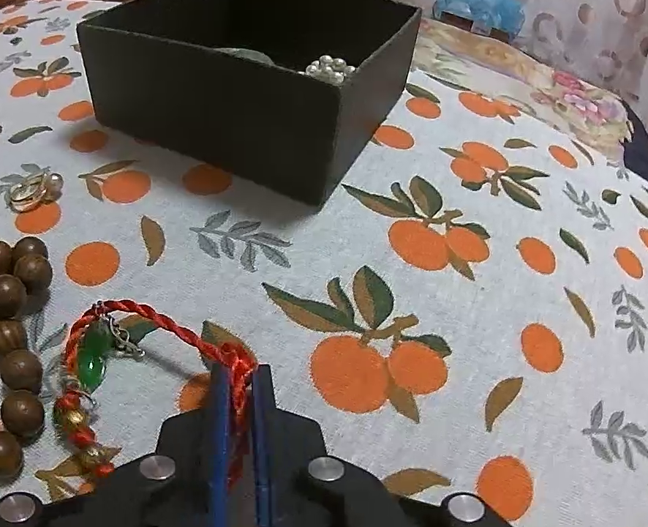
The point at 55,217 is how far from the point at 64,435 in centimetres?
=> 9.4 cm
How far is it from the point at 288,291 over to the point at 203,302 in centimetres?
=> 2.9 cm
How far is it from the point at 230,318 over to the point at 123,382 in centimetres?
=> 4.1 cm
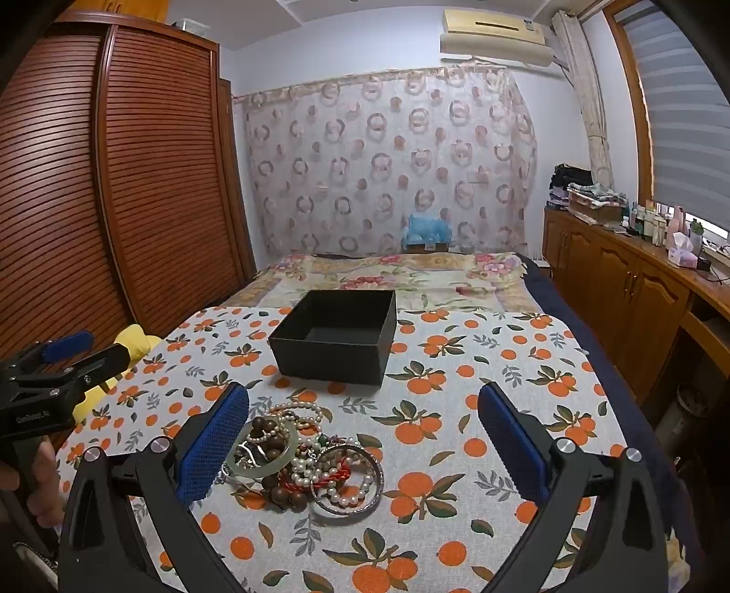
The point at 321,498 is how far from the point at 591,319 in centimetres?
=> 175.0 cm
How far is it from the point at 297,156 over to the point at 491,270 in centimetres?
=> 170.1 cm
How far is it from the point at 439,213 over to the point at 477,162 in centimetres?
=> 51.6 cm
